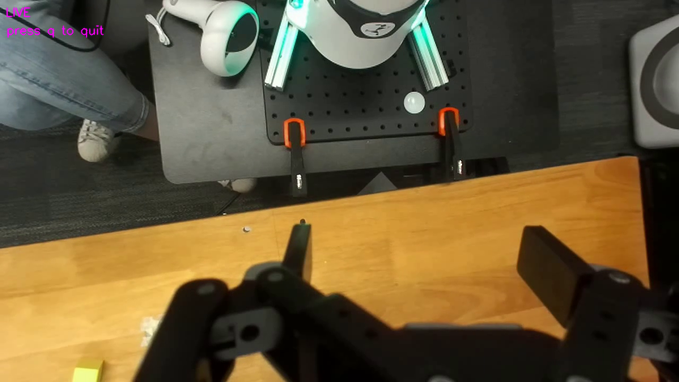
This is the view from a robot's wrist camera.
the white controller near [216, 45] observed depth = 18.8 inches.
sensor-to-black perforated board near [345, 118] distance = 22.5 inches.
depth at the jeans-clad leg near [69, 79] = 27.4 inches.
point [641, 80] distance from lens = 53.9 inches.
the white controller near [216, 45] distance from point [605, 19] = 63.1 inches.
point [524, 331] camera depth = 3.8 inches.
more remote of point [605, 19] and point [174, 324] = Point [605, 19].
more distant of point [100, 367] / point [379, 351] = Point [100, 367].
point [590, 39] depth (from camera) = 58.0 inches.
